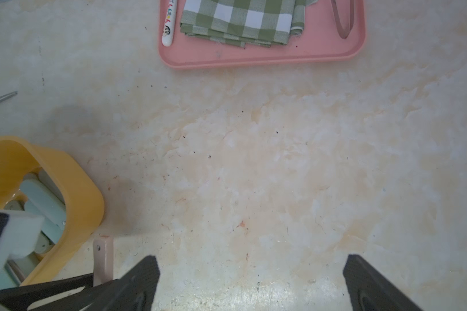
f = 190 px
Along the gripper's pointing direction, would the pink tray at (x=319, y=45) lie beyond a 20 inches advance? Write 1 for yes and 0 for no. 0
Along the gripper's pointing direction, would the green checked cloth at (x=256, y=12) lie beyond a 20 inches advance? Write 1 for yes and 0 for no. 0
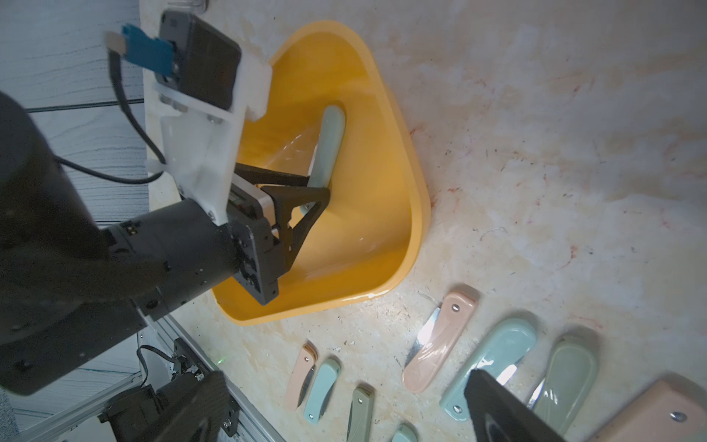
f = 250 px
Along the gripper's pointing direction, would the teal knife at (x=497, y=356) lie beyond a 1 inch advance? Write 1 for yes and 0 for no. 1
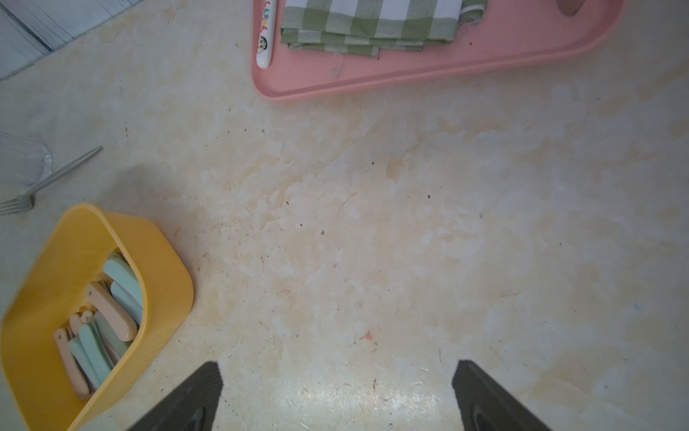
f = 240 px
Along the gripper's pointing direction, would the green checked cloth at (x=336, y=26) lie beyond a 10 inches advance? Write 1 for yes and 0 for no. 0
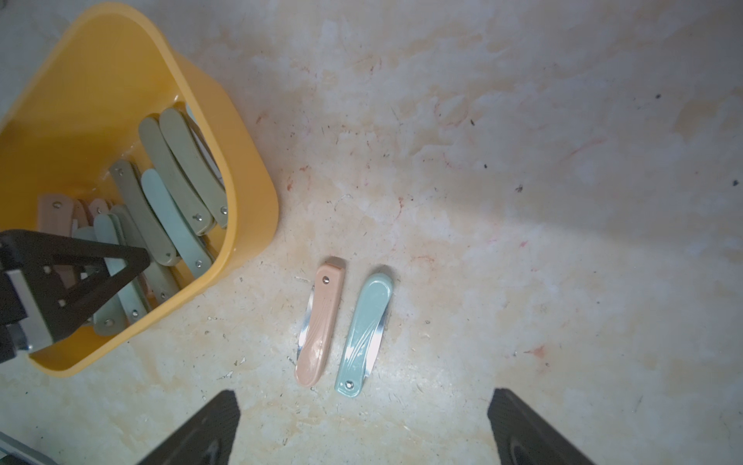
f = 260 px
Along the gripper's pointing direction, would the teal knife at (x=370, y=315) lie beyond a 2 inches advance? Write 1 for yes and 0 for no. 1
